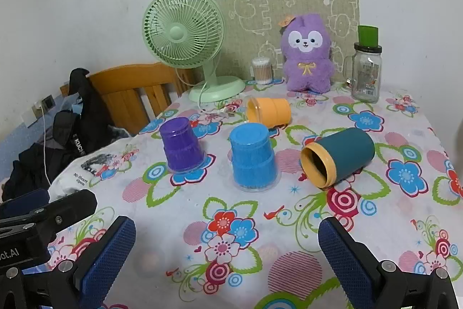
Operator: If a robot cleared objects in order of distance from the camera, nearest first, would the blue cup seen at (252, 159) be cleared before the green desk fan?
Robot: yes
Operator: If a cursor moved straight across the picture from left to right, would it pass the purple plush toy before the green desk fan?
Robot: no
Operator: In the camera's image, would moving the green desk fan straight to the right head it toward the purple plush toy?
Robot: yes
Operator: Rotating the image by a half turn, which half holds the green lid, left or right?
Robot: left
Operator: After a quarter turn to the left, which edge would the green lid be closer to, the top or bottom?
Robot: top
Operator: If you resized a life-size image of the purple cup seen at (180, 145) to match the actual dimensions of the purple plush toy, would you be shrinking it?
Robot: no
